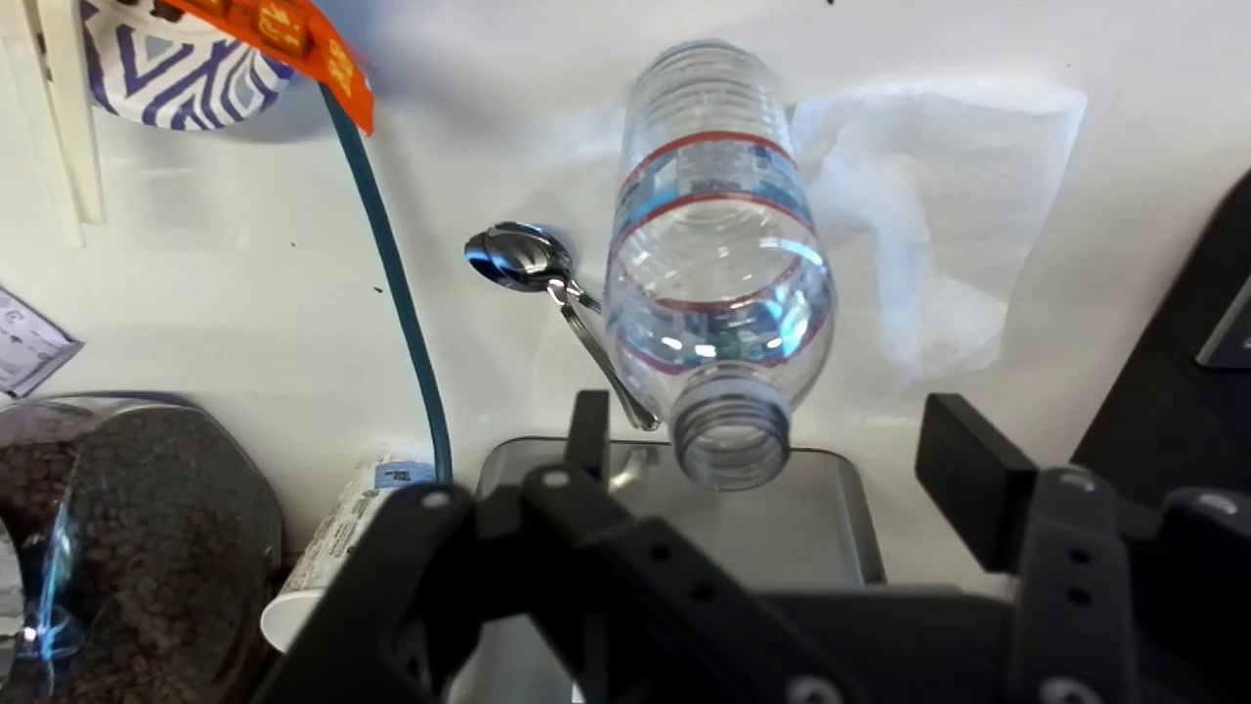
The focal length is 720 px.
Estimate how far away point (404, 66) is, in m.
0.297
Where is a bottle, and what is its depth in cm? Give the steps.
Pixel: (718, 296)
Endpoints: (609, 256), (830, 273)
Apparent size = √((830 - 609)² + (273 - 256)²) = 222 px
Physical size ≈ 5.8 cm
Distance = focal length × physical size / apparent size = 720 × 5.8 / 222 = 18.8 cm
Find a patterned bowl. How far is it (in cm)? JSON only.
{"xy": [180, 76], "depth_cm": 27.9}
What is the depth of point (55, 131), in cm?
28.1
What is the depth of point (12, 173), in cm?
33.8
